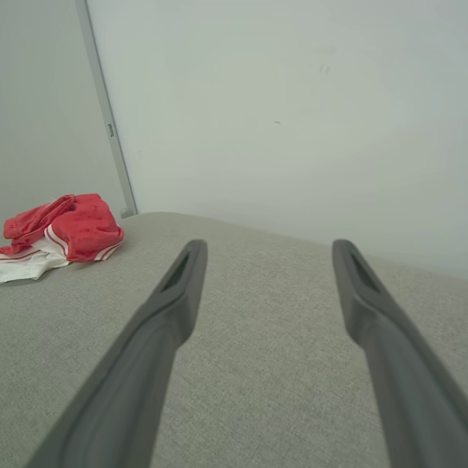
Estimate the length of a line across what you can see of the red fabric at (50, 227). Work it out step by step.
True size ~ 16.1 cm
Opposite edges: (4, 227), (119, 227)
Size in the image = 119 - 4 = 115 px
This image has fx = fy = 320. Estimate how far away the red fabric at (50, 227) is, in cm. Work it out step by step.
Distance = focal length * true size / size in the image = 320 * 16.1 / 115 = 44.8 cm
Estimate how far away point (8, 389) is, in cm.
27.1
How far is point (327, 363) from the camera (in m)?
0.263
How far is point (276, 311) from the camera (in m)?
0.329
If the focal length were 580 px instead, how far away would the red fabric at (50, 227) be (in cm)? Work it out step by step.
Distance = focal length * true size / size in the image = 580 * 16.1 / 115 = 81.2 cm
